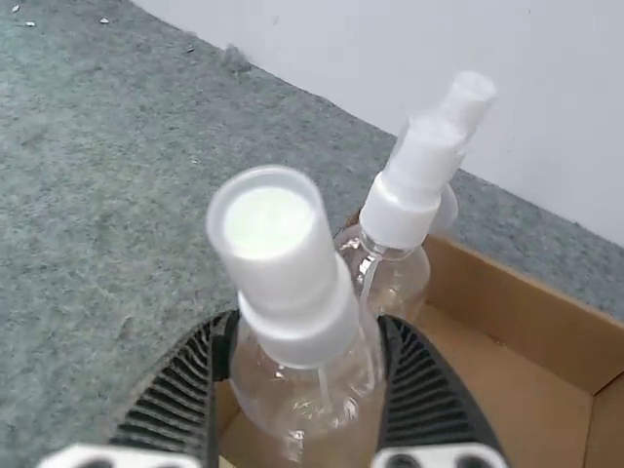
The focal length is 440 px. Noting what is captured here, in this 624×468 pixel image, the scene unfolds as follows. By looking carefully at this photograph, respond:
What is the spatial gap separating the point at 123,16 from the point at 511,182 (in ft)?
1.42

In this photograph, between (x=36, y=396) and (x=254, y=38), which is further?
(x=254, y=38)

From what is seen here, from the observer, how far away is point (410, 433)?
0.269 ft

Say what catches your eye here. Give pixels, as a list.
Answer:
- clear bottle [292, 375]

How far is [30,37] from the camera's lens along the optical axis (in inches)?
17.67

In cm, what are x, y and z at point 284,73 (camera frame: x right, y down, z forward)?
(-2.3, -15.2, 42.6)

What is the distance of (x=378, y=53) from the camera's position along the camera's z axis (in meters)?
0.36

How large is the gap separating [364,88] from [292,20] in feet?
0.28

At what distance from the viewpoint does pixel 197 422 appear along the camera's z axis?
0.08 meters

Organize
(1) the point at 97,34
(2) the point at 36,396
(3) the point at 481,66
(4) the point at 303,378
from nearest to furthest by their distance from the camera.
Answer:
(4) the point at 303,378, (2) the point at 36,396, (3) the point at 481,66, (1) the point at 97,34

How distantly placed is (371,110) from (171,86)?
19.1cm

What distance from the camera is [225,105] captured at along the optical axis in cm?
41.2

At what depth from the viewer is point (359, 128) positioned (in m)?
0.41

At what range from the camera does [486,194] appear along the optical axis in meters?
0.38

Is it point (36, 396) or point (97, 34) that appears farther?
point (97, 34)

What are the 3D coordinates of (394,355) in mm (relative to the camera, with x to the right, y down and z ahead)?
(20, 29, 104)

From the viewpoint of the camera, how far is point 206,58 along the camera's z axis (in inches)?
17.73

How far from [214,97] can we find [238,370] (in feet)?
1.16
